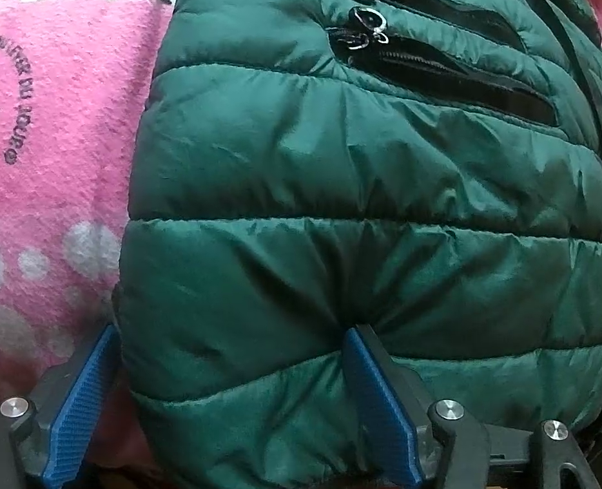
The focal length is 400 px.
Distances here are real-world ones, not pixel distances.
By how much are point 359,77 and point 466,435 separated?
101mm

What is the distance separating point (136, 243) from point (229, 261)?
0.074ft

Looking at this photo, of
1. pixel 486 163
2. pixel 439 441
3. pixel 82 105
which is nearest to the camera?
pixel 439 441

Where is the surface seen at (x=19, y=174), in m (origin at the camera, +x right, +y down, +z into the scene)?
(-0.078, -0.020, 0.090)

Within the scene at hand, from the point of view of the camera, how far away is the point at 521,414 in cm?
12.3

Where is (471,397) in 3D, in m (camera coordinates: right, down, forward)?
(0.058, 0.050, 0.117)

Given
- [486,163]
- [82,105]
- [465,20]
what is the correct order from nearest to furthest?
[82,105], [486,163], [465,20]

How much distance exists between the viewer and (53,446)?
5.9 cm

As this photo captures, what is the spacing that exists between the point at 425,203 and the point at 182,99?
2.87 inches

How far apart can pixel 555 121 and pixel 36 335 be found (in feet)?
0.72

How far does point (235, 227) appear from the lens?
0.09m

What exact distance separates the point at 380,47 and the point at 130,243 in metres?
0.10

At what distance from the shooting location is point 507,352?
0.12 metres

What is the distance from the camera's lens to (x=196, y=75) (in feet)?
0.31

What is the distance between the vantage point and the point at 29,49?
0.301ft

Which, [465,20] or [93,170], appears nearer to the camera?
[93,170]

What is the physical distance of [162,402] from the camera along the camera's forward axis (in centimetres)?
8.8

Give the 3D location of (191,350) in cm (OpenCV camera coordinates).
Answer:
(-2.5, 2.5, 8.8)

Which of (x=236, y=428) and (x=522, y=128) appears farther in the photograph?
(x=522, y=128)

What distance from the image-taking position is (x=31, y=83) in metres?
0.09

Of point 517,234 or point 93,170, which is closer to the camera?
point 93,170

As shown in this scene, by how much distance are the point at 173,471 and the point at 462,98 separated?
0.483 ft

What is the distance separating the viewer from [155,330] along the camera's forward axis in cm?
8.7
